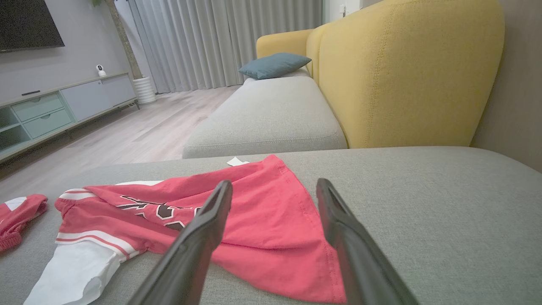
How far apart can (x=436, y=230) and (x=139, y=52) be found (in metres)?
4.442

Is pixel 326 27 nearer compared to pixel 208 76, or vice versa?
pixel 326 27

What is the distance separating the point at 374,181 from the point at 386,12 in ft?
1.324

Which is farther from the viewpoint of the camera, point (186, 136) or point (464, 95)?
point (186, 136)

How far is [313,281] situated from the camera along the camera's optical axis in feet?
0.696

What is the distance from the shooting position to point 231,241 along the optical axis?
0.262m

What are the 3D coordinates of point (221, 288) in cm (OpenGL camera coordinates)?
(-5.5, -13.0, -22.6)

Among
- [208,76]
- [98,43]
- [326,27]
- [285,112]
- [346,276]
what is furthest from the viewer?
[208,76]

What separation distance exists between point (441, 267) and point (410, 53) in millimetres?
450

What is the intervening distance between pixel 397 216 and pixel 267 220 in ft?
0.577

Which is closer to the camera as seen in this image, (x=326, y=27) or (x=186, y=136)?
(x=326, y=27)

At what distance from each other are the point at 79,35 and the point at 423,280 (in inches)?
143.56

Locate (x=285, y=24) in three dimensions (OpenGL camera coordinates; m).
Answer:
(0.215, 2.248, -3.189)

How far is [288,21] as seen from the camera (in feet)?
10.373

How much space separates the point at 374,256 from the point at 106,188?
0.401 metres

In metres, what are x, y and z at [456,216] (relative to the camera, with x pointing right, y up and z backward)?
(0.245, -0.062, -0.267)

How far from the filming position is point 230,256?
244 millimetres

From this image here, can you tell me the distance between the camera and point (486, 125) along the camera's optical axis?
1.659 feet

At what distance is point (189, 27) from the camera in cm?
328.6

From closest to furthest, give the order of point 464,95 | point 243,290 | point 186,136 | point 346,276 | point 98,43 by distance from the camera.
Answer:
point 346,276 < point 243,290 < point 464,95 < point 186,136 < point 98,43

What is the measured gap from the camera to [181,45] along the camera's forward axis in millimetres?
3440

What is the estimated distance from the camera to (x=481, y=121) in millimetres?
520

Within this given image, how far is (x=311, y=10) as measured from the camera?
3.060 m
